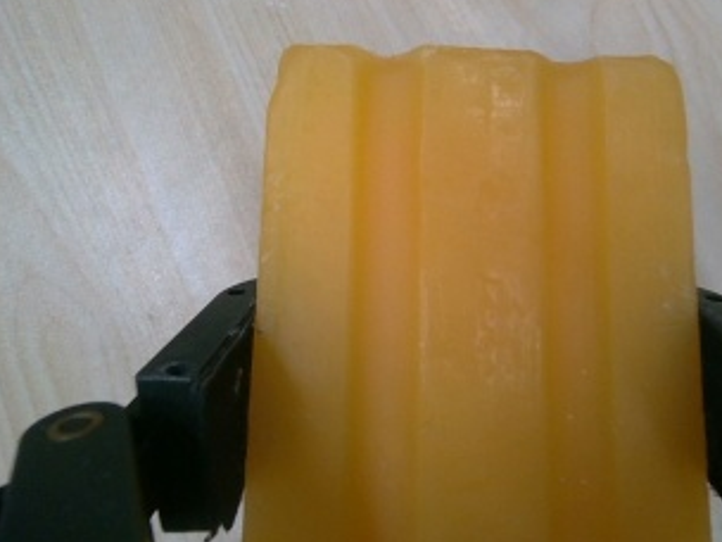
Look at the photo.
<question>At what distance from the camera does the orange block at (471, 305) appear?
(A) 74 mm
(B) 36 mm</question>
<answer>A</answer>
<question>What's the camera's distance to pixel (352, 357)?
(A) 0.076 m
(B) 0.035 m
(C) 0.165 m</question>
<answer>A</answer>
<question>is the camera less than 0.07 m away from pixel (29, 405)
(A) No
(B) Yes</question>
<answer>A</answer>
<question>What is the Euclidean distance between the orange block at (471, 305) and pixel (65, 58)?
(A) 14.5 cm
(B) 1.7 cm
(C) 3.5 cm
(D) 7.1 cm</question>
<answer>A</answer>
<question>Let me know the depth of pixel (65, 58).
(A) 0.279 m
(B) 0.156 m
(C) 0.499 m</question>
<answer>B</answer>
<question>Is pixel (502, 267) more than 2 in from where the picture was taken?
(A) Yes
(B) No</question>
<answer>A</answer>
